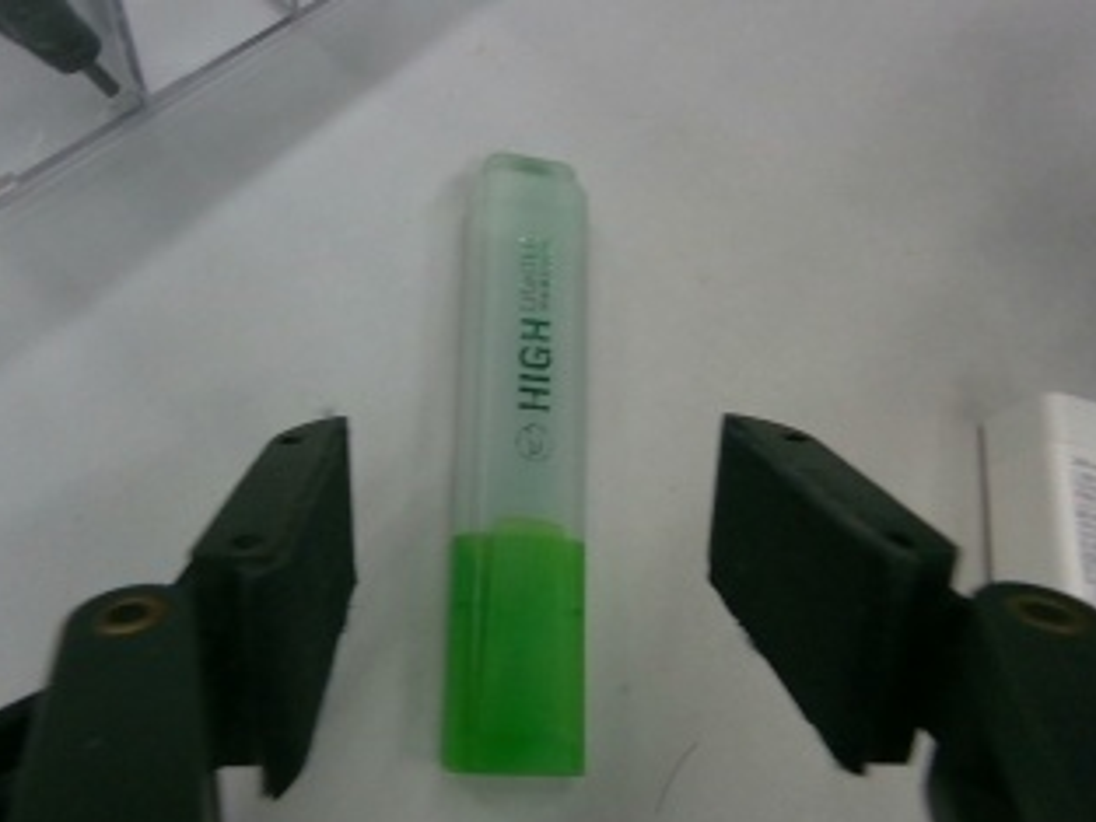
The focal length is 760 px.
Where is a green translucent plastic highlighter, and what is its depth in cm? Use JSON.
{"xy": [516, 624], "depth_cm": 13.0}
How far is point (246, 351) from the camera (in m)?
0.149
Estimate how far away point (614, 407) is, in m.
0.161
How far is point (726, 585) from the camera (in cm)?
9.9
